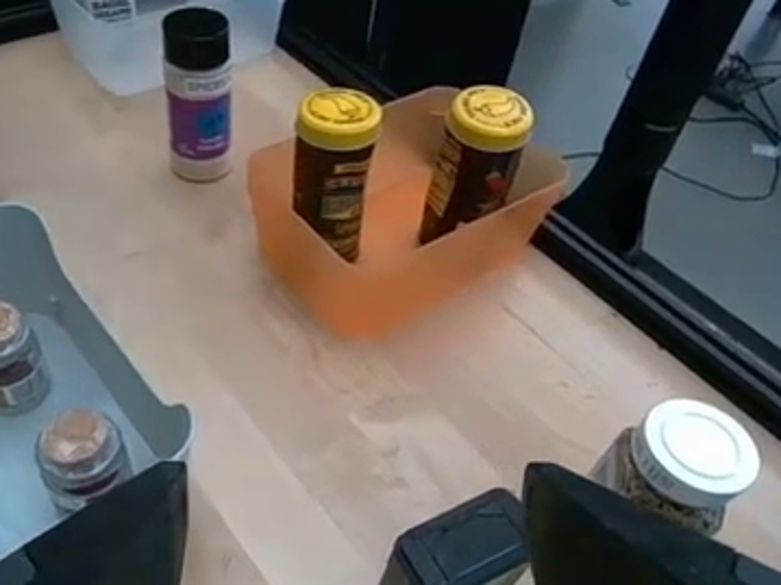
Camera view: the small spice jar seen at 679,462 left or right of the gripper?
Right
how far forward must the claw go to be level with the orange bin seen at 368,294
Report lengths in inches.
Approximately 11.8 inches
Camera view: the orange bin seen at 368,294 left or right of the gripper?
Right
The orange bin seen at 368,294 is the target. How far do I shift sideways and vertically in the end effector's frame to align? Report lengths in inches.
Right: 1.4 inches and down: 1.9 inches
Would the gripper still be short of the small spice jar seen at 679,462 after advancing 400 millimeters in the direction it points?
No
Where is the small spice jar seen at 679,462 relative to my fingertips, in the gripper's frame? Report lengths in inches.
Right: 5.5 inches, down: 2.9 inches and forward: 5.7 inches
